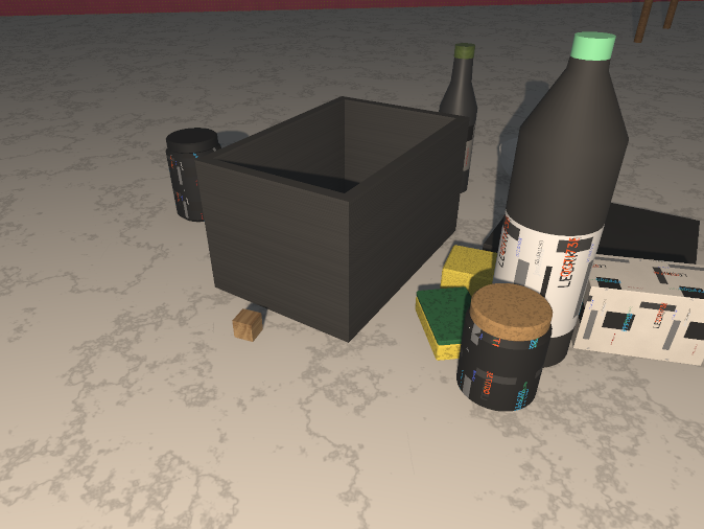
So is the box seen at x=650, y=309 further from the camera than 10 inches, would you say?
yep
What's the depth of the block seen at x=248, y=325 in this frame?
Close to 22.8 inches.
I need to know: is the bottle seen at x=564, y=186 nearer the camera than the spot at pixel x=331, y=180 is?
yep
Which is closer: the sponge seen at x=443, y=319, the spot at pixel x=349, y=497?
The spot at pixel x=349, y=497 sits closer.
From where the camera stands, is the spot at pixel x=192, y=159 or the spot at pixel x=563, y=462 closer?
The spot at pixel x=563, y=462.
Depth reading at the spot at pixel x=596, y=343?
Approximately 22.7 inches.
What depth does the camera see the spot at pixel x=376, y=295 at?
Its depth is about 24.3 inches.
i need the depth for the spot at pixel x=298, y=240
Somewhere near 22.0 inches.
